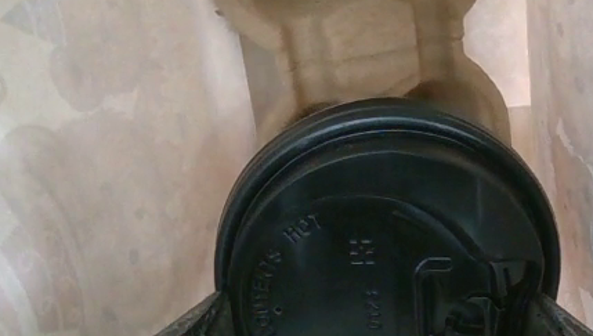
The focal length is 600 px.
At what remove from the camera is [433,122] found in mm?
132

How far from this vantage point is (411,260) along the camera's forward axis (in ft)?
0.434

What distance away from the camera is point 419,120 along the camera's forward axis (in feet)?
0.435

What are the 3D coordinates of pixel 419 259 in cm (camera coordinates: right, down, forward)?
(2.8, 2.1, 13.2)

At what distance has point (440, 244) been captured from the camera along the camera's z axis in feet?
0.427

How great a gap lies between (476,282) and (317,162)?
0.147ft

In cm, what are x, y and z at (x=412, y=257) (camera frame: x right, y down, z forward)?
(2.6, 2.0, 13.2)

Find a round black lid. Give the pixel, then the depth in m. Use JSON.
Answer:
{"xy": [386, 250], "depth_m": 0.134}

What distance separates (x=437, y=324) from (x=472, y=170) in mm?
36

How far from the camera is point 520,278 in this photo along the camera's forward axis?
12.6cm

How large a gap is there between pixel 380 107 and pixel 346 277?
0.040 meters

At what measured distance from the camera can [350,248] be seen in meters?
0.136

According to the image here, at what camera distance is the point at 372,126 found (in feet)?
0.445

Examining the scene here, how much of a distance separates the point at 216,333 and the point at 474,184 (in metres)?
0.064

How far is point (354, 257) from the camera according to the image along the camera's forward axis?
136 mm
